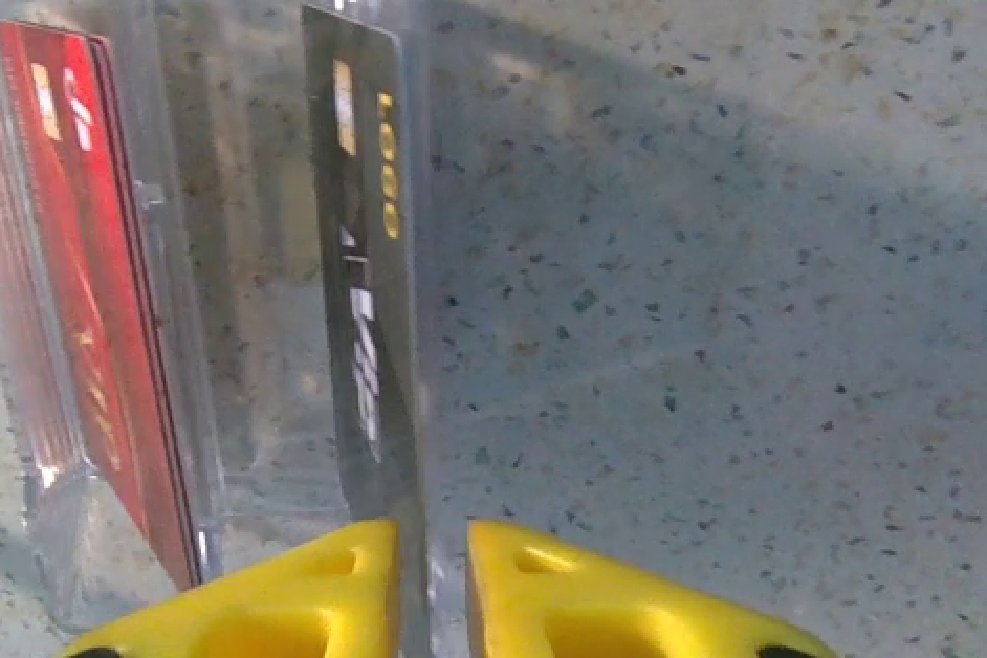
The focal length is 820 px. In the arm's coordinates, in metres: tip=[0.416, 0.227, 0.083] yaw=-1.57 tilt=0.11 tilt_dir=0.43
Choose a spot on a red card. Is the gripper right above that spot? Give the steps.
Red card: at (103, 313)
Spot straight below the gripper: (445, 308)
Offset right in the image: about -0.050 m
Offset up in the image: about 0.016 m
Image right, in the arm's axes = (cos(yaw), sin(yaw)) = (cos(-1.57), sin(-1.57)) = (0.001, -1.000)
Image up, in the arm's axes = (-sin(yaw), cos(yaw)) = (1.000, 0.001)
Move = offset right * image right + offset up * image up = -0.050 * (0.001, -1.000) + 0.016 * (1.000, 0.001) = (0.016, 0.050) m
New position = tip + move = (0.416, 0.227) + (0.016, 0.050) = (0.432, 0.277) m
Distance to move = sqrt(0.016^2 + 0.050^2) = 0.052 m
Lined up (within 0.02 m)? 0.052 >= 0.02, so no
